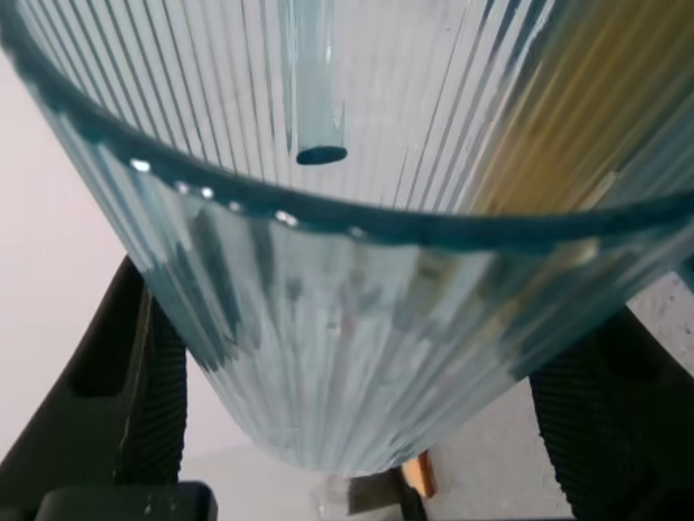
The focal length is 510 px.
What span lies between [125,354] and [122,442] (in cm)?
1.8

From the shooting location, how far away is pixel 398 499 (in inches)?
40.55

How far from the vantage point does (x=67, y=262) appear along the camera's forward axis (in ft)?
1.760

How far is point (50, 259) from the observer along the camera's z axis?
528 mm

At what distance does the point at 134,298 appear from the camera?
0.090m

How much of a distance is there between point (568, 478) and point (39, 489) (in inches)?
3.36

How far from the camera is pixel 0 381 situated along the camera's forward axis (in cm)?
63.2

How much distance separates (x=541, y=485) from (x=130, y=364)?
1.546 feet

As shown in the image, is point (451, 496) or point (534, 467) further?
point (451, 496)

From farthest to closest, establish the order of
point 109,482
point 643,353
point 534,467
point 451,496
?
point 451,496
point 534,467
point 643,353
point 109,482

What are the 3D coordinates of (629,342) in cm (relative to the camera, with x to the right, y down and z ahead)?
(4.7, 1.4, 8.8)

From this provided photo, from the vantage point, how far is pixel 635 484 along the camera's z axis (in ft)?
0.242

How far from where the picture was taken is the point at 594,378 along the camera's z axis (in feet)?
0.270

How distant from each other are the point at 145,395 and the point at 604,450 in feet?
0.234

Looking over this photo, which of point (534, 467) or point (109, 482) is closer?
point (109, 482)

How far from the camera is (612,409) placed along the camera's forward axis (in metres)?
0.078

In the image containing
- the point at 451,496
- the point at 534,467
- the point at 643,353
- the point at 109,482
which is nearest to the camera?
the point at 109,482

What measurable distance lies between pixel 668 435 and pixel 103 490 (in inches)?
2.99

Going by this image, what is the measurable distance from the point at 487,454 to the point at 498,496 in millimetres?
46

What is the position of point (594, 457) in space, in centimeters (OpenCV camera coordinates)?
(3.9, 3.1, 8.4)

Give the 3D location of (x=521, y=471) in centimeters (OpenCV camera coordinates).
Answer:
(16.5, 20.1, 49.5)

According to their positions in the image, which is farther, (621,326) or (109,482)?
(621,326)

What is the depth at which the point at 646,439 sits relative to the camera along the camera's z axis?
0.241ft
